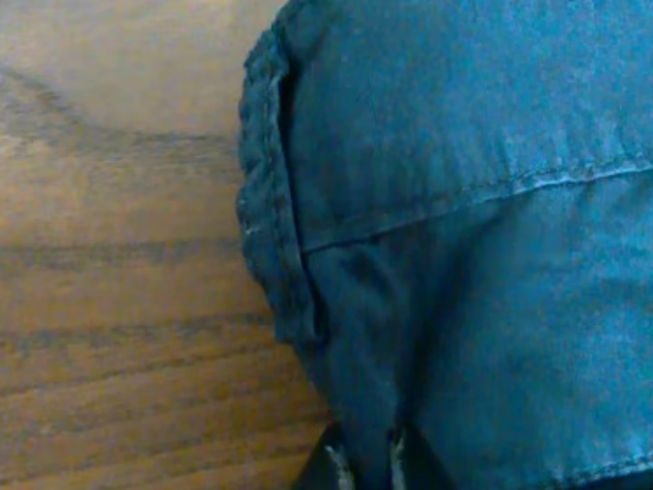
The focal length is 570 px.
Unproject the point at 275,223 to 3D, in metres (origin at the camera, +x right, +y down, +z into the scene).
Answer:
(-0.009, -0.004, 0.106)

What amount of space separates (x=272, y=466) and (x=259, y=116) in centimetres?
6.4

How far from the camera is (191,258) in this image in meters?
0.10

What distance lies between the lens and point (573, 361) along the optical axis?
11.0cm

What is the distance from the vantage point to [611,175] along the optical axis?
0.390 feet

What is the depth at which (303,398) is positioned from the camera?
0.339 ft

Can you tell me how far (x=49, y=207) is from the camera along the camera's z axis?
10.4 cm

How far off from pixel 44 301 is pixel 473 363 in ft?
0.26

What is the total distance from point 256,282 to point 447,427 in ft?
0.15

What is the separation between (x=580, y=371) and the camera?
4.32 inches

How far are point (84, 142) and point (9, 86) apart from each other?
0.02 metres

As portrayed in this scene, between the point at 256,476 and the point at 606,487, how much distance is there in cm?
6.8

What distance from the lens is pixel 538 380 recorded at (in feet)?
0.36

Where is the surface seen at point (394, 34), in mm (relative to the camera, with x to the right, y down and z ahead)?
(14, -44, 118)

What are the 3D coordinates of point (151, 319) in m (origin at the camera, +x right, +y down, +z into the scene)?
(-0.031, 0.013, 0.103)

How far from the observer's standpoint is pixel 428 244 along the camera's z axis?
0.11 m

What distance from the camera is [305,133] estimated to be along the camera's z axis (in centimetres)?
11.2

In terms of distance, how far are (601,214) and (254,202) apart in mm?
72
